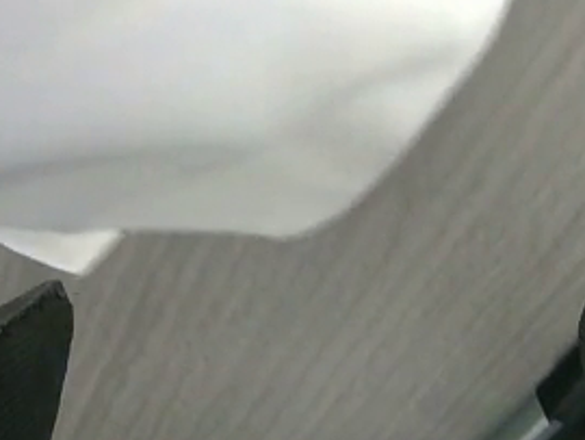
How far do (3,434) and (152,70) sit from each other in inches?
2.88

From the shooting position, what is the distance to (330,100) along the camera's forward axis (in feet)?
0.58

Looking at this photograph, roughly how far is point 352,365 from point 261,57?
11.5cm

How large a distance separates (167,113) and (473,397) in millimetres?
157

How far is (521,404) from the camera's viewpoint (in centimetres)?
28.7

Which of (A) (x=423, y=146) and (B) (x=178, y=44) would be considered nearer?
(B) (x=178, y=44)

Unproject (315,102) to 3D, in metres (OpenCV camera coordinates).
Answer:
(0.005, -0.024, 0.177)

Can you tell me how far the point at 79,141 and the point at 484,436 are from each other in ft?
0.62

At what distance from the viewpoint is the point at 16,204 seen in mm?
183

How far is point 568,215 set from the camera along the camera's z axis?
0.22m

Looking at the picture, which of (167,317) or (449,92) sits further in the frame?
(167,317)

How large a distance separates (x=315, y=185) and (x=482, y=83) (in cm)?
4.4

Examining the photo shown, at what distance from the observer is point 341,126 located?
18.4cm

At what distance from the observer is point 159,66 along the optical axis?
16.3 cm

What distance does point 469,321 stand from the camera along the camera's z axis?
0.809 feet

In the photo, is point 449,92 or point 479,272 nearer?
point 449,92

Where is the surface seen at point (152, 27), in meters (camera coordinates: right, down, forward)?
(-0.026, -0.036, 0.158)

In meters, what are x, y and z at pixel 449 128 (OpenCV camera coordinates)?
(0.036, -0.021, 0.192)

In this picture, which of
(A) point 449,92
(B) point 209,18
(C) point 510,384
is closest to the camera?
(B) point 209,18

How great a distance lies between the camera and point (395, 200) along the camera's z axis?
204mm

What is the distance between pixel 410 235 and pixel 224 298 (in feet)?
0.16

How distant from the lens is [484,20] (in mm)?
171

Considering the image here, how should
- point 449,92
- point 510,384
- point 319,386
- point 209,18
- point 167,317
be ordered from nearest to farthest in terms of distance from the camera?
point 209,18
point 449,92
point 167,317
point 319,386
point 510,384
